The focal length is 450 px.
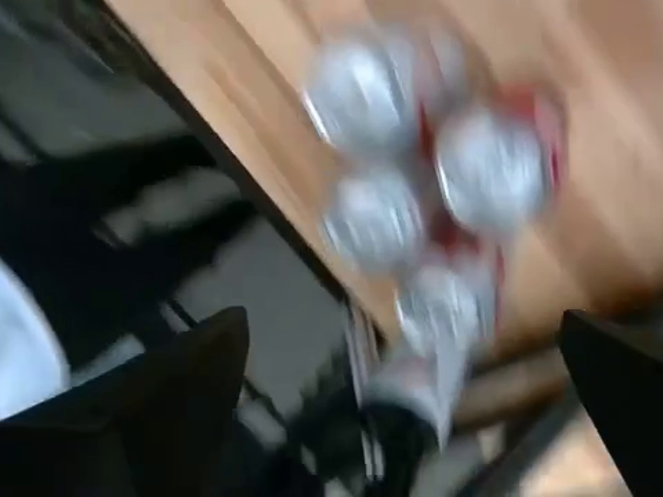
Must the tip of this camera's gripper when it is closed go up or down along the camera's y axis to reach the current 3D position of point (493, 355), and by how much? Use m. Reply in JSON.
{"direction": "down", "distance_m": 0.080}

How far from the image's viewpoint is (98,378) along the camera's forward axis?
0.07 meters

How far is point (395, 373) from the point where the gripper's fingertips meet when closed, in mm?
172

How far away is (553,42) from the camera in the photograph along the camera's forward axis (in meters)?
0.27

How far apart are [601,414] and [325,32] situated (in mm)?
325

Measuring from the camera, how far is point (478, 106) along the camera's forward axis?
0.21 metres

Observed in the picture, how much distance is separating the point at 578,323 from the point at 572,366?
0.01 metres

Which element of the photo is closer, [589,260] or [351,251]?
[351,251]

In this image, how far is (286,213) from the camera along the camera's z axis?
17.09 inches

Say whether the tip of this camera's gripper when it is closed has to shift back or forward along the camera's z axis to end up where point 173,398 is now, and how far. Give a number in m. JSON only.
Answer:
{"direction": "back", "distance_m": 0.033}

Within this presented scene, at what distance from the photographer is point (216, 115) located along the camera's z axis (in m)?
0.42

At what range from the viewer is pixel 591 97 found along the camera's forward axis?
276 mm

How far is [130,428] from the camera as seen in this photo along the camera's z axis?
64 millimetres

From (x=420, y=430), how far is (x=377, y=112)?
0.19 m

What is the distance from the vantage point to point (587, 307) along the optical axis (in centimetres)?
34.0

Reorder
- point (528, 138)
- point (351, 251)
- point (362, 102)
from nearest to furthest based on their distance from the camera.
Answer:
point (528, 138) → point (362, 102) → point (351, 251)

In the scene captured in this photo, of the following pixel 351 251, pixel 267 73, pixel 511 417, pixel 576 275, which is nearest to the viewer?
pixel 351 251

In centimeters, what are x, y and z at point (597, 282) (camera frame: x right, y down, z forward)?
(20.6, 2.6, 32.8)

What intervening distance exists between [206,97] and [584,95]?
31.1cm

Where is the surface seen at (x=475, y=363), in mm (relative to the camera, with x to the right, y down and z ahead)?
(138, 110, 415)

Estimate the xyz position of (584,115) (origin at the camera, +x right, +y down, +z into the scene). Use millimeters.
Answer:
(169, -89, 282)

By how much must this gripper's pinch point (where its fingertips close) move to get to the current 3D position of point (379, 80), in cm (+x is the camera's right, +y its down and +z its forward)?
(0.3, -10.0, 10.8)

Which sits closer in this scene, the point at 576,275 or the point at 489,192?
the point at 489,192

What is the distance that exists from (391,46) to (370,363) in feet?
0.96

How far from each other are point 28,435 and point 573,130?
1.071 ft

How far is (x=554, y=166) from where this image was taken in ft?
0.70

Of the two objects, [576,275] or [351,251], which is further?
[576,275]
